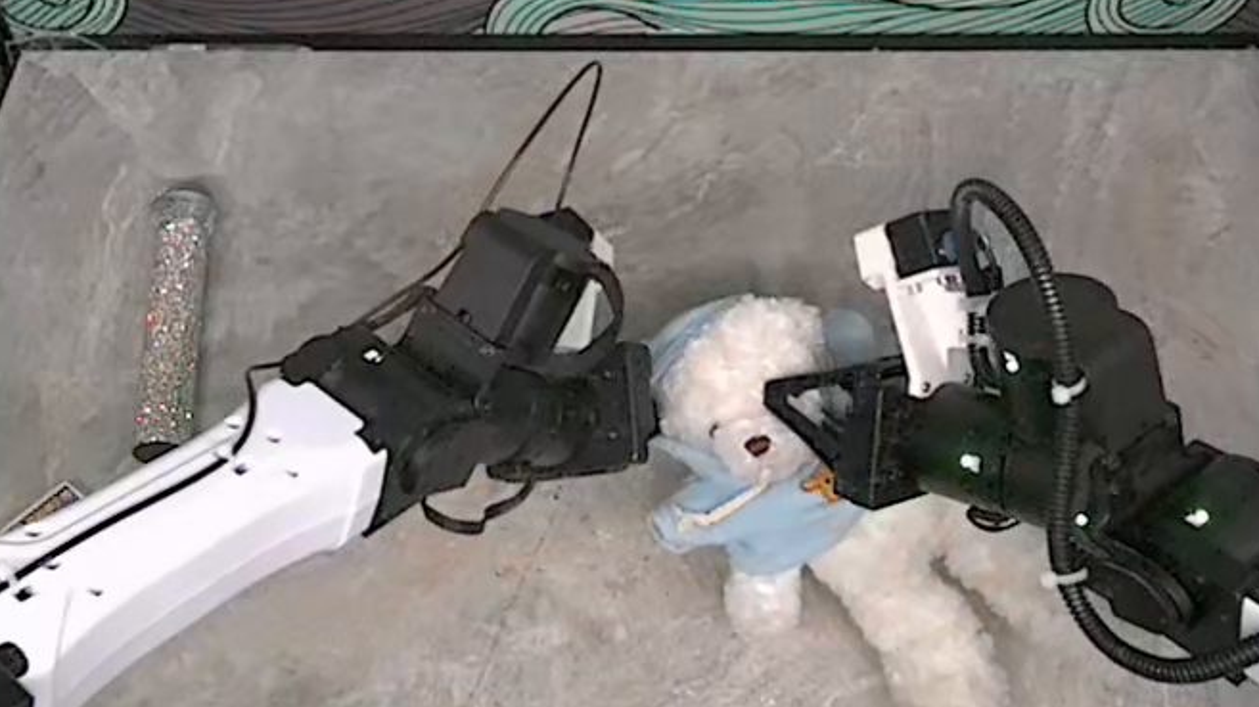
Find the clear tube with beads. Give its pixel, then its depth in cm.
(179, 219), 105.5 cm
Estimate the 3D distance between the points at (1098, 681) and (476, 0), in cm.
72.6
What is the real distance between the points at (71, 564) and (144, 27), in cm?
85.9
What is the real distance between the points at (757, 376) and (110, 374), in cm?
50.9
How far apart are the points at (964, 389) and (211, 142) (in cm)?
70.5
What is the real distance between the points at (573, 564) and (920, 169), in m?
0.435
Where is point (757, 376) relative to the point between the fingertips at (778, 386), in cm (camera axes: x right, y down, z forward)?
-1.3, -0.7, -1.3
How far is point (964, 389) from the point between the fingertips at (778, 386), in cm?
12.2
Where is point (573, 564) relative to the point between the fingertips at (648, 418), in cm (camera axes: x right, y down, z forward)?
-4.6, 11.3, 8.6
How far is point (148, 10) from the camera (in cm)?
125.8
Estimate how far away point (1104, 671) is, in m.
0.878
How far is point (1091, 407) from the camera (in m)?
0.585
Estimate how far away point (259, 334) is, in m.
1.042
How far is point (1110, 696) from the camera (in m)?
0.869
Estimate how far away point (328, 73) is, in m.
1.213
